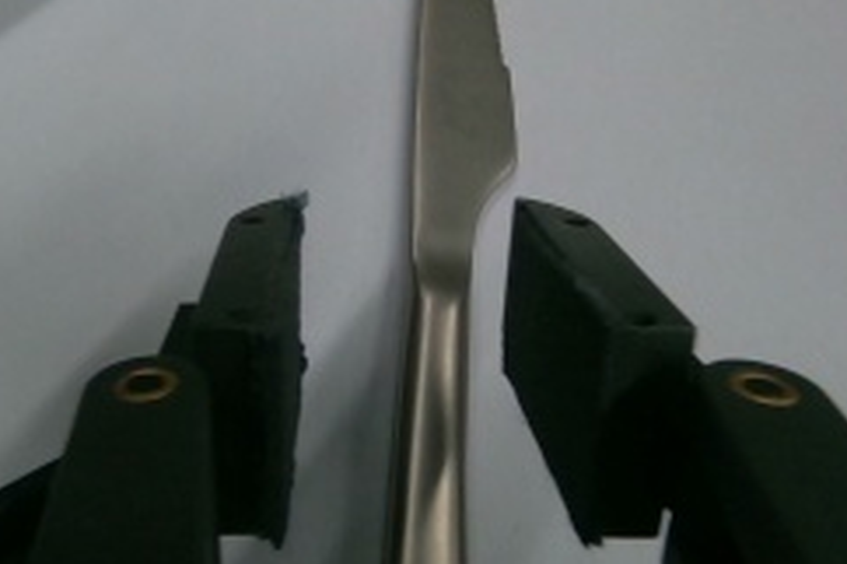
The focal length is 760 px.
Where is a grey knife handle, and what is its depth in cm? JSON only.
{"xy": [435, 495], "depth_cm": 11.2}
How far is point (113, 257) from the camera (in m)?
0.131
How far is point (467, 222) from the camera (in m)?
0.141
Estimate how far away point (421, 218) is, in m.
0.140
